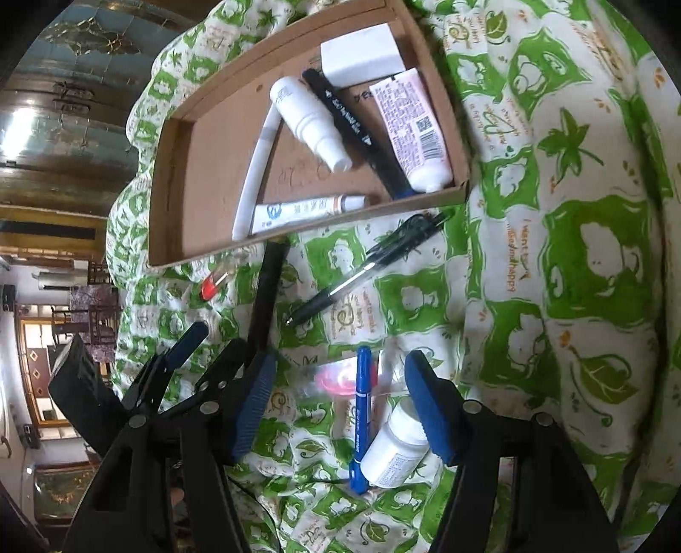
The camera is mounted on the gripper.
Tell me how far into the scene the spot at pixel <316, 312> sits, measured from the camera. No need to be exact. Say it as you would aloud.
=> Nineteen centimetres
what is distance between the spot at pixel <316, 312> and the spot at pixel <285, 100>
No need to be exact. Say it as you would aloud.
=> Sixteen centimetres
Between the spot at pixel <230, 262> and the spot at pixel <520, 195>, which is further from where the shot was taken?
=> The spot at pixel <230, 262>
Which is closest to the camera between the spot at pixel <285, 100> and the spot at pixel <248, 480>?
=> The spot at pixel <285, 100>
